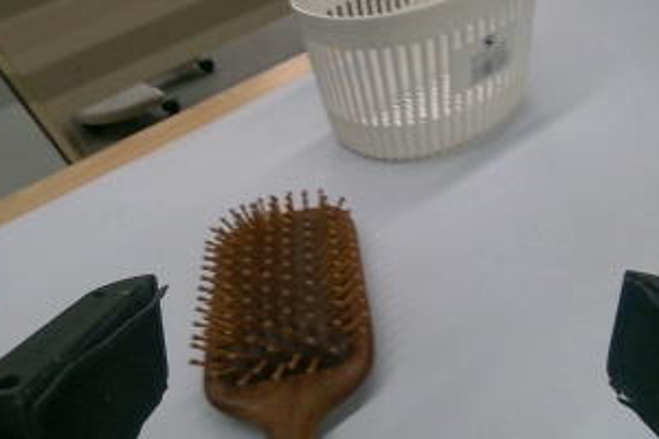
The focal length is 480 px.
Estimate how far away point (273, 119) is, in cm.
41.1
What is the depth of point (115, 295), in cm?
8.1
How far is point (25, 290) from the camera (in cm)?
32.4
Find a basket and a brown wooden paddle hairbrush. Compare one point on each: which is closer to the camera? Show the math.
Basket: pixel (418, 60), depth ≈ 27.0 cm
Brown wooden paddle hairbrush: pixel (282, 341), depth ≈ 21.6 cm
Compare the depths: 21.6 < 27.0
Answer: brown wooden paddle hairbrush
